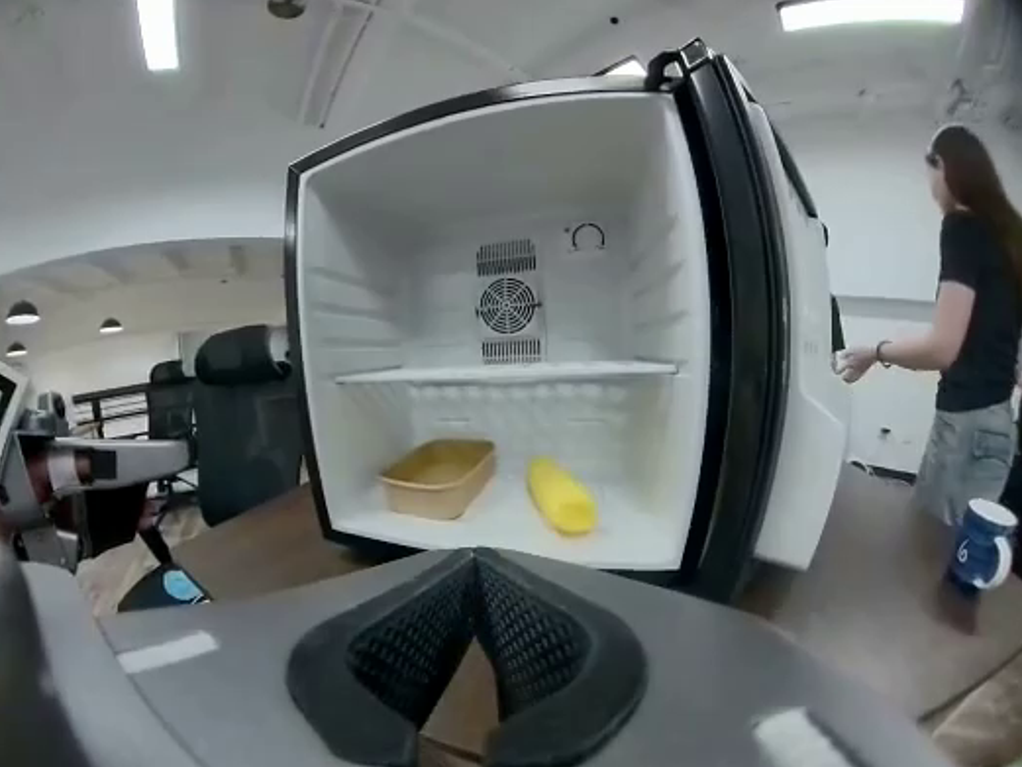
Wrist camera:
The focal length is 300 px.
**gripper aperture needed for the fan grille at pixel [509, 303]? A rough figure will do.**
8cm

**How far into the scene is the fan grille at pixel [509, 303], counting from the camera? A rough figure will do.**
43cm

